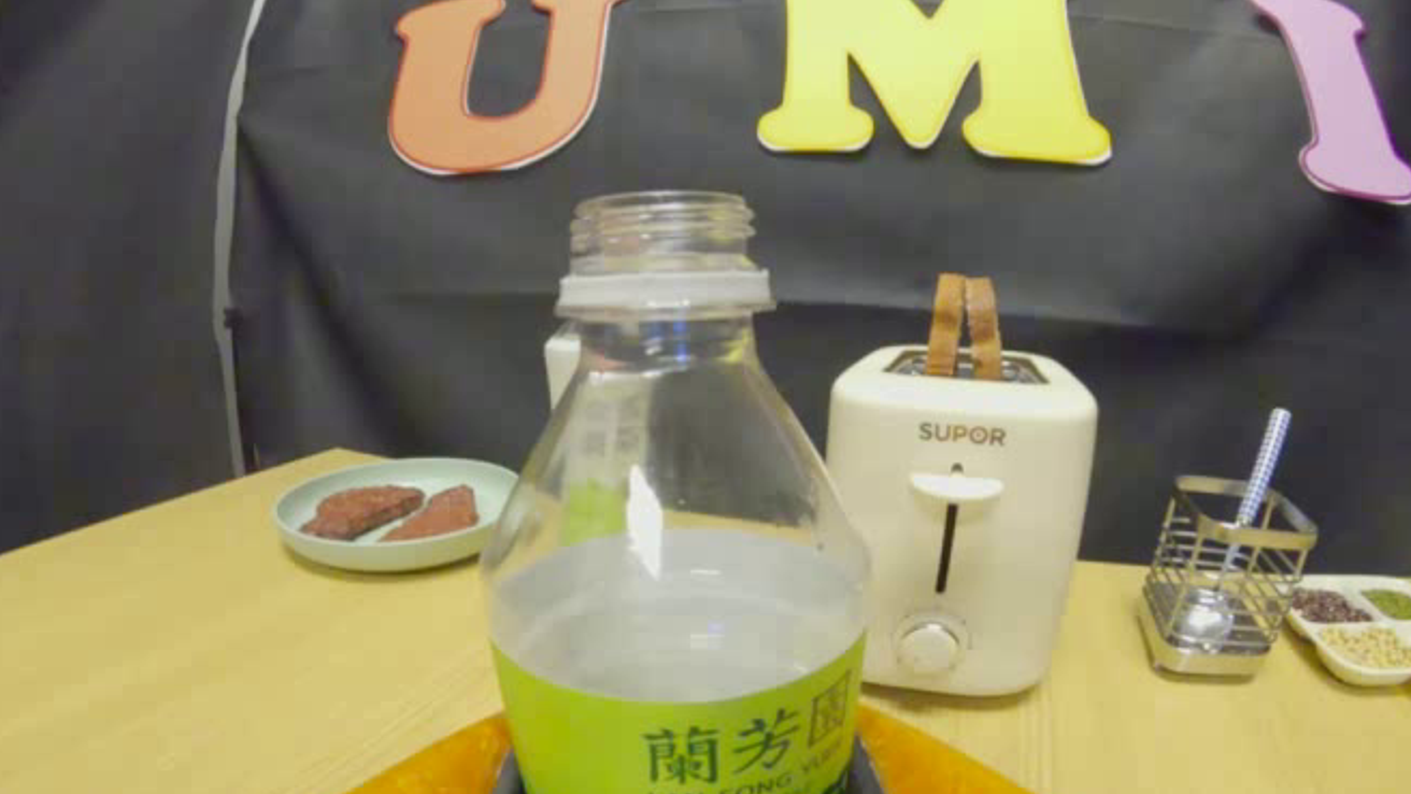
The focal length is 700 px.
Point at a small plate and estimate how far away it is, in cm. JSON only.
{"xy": [362, 551], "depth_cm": 43.3}
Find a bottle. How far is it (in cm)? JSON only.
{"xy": [678, 551], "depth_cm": 9.4}
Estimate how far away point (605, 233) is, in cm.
10.1
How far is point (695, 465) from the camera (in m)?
0.097
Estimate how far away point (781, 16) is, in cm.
56.9
